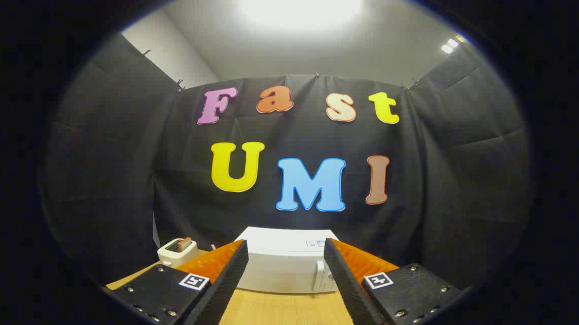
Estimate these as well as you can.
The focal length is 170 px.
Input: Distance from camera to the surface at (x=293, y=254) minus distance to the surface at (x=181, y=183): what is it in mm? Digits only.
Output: -403
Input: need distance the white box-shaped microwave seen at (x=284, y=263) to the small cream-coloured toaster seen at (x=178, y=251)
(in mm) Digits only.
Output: 452
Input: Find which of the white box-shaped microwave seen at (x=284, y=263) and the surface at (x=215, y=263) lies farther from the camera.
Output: white box-shaped microwave seen at (x=284, y=263)
